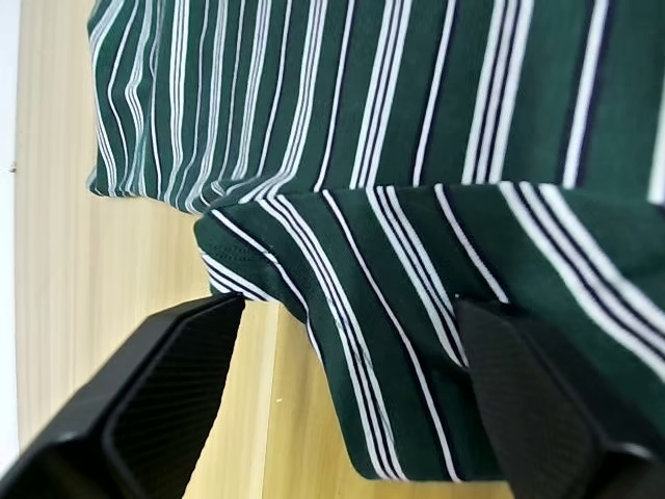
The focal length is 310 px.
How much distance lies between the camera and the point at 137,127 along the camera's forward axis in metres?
0.216

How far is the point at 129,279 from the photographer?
0.233 metres

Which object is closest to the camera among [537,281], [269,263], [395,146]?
[537,281]

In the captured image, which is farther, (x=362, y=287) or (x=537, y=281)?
(x=362, y=287)

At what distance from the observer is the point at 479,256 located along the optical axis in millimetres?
87

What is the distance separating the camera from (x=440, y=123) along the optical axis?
0.303 feet

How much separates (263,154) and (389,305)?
0.088 meters

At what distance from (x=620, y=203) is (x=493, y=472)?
74 mm

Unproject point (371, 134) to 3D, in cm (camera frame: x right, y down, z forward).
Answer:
(1.1, -4.6, 10.6)

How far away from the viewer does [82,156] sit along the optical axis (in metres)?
0.296

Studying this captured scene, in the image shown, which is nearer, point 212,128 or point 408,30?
point 408,30

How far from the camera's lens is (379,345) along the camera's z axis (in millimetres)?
106

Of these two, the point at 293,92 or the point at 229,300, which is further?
the point at 293,92

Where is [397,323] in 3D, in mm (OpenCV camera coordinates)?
(20, 18, 103)

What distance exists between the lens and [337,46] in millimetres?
113

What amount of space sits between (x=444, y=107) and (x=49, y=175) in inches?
18.40

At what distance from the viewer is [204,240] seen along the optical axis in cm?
14.1

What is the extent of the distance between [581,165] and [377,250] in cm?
5.6

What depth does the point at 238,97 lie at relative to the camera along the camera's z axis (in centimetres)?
15.0

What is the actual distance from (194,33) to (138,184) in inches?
4.06

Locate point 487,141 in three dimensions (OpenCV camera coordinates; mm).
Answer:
(41, -35, 86)

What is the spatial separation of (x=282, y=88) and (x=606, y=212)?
0.121 m

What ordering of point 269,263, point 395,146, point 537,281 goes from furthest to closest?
point 269,263, point 395,146, point 537,281
